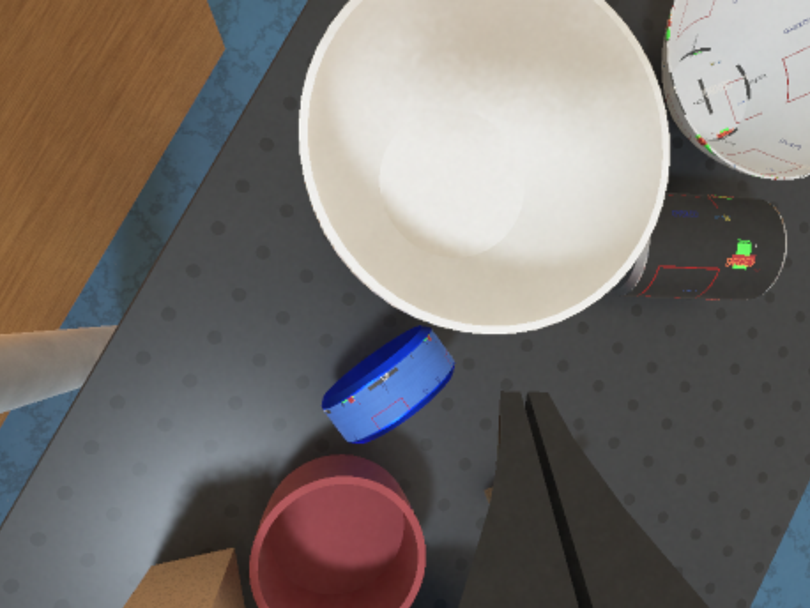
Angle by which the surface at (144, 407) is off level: 0 degrees
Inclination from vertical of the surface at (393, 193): 90 degrees
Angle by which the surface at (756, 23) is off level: 54 degrees
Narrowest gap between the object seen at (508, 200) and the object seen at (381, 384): 9 millimetres
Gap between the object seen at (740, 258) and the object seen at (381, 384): 125 millimetres
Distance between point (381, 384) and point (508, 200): 179 millimetres
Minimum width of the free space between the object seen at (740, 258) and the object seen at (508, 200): 11 millimetres
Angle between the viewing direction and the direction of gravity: 8 degrees
